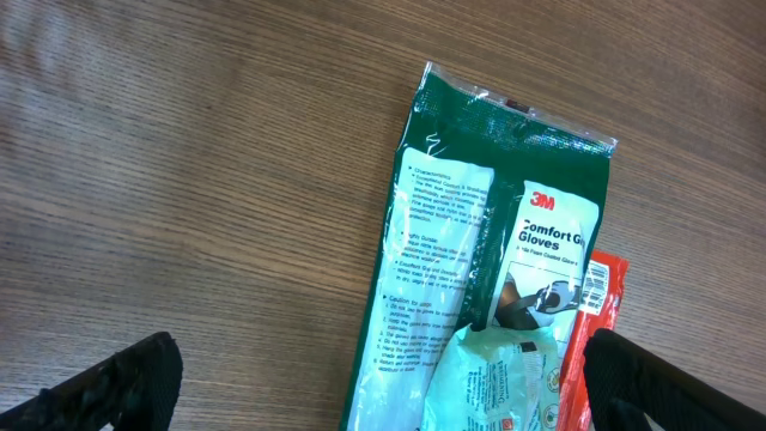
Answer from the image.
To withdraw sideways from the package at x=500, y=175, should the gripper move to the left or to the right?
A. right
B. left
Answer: B
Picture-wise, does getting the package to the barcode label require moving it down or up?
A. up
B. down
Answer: B
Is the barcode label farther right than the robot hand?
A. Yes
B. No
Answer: A
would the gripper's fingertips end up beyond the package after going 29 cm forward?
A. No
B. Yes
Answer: B
